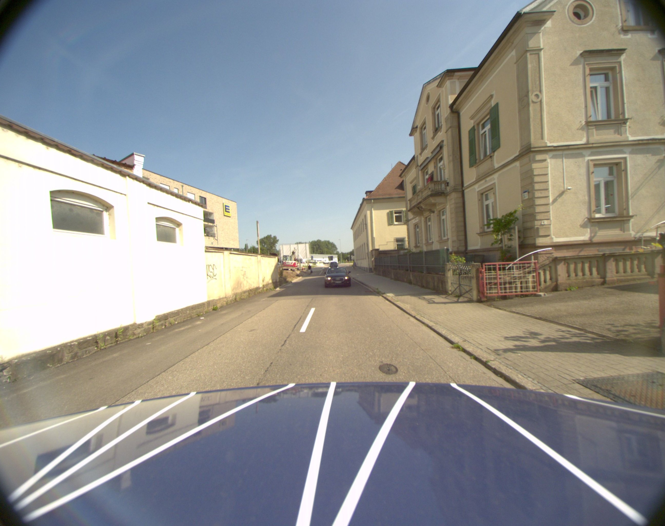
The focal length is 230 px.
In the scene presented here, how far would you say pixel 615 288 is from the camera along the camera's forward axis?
6.87 m

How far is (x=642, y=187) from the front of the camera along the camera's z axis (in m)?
8.80

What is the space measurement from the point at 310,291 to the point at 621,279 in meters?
13.2

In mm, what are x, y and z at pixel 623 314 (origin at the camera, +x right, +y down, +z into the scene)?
(6176, 1038, 4975)

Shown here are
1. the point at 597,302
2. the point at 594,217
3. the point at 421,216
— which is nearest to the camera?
the point at 597,302

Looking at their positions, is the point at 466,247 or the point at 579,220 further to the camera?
the point at 466,247

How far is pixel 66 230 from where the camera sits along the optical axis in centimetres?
454

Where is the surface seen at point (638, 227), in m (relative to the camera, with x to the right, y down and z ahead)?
(11.56, -1.45, 8.85)

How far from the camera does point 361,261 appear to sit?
40.2 m

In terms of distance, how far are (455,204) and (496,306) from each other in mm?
8583

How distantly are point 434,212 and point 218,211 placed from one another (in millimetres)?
51782

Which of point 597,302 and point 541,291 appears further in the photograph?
point 541,291

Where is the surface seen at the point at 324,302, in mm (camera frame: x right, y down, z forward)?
(-416, 1624, 10400)

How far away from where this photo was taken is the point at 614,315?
4961 mm

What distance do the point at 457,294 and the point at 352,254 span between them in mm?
42731

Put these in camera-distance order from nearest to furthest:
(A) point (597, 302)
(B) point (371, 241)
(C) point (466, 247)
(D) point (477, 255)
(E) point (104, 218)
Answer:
(E) point (104, 218)
(A) point (597, 302)
(D) point (477, 255)
(C) point (466, 247)
(B) point (371, 241)

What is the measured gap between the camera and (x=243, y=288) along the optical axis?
12270mm

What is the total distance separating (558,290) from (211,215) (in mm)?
59259

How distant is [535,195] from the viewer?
8794mm

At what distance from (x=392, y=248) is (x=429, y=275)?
18.9 meters

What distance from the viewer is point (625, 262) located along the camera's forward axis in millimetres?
7102

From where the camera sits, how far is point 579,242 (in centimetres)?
888

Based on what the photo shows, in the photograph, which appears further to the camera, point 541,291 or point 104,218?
point 541,291
